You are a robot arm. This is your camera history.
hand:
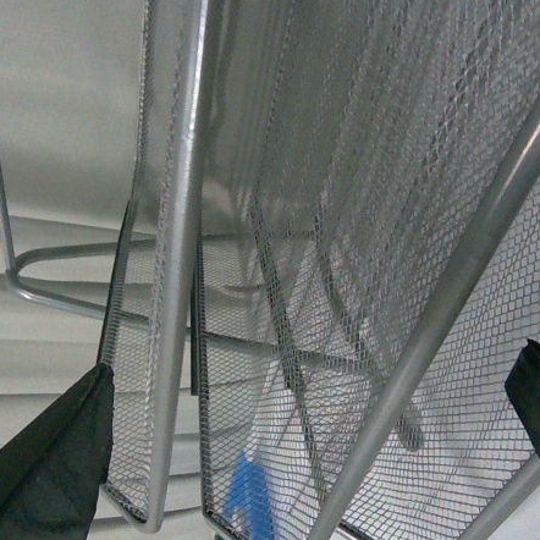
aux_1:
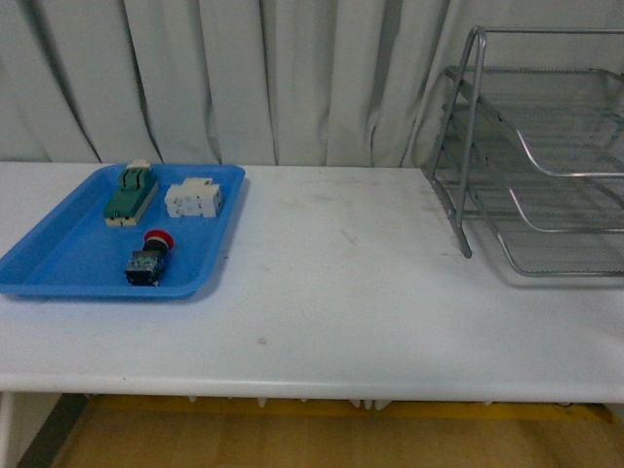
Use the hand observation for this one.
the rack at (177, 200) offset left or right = 1.0 inches left
